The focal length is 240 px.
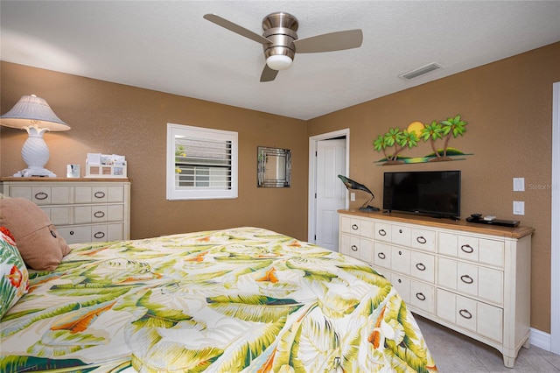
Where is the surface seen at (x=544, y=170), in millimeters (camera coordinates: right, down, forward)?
(2261, -138, 2090)

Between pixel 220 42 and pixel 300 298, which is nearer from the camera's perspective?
pixel 300 298

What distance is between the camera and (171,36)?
6.70ft

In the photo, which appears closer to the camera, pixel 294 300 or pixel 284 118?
pixel 294 300

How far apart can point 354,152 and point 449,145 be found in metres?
1.30

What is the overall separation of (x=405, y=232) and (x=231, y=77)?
8.41 ft

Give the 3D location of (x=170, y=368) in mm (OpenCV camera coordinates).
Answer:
(-315, 522, 703)

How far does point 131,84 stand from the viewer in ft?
10.0

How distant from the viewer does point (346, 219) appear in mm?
3227

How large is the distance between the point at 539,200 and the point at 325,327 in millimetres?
2361

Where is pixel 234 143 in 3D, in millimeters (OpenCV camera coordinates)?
(-727, -685, 3869)

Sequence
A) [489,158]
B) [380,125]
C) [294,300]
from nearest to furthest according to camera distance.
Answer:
[294,300]
[489,158]
[380,125]

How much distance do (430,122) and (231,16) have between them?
8.02 feet

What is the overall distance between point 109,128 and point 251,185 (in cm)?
205

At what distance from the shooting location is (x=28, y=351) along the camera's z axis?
672 millimetres

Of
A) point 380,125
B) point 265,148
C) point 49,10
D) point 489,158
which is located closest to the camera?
point 49,10

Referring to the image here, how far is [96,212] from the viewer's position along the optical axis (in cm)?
252

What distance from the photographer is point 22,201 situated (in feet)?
4.39

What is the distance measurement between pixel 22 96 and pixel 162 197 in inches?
66.7

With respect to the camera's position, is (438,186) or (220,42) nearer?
(220,42)

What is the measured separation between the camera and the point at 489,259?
1.98 m

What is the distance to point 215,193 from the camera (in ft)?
12.3

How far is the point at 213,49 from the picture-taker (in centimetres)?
224
